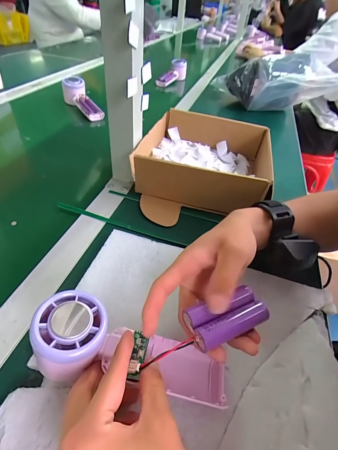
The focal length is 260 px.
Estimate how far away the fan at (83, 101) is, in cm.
65.9
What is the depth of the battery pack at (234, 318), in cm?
21.3
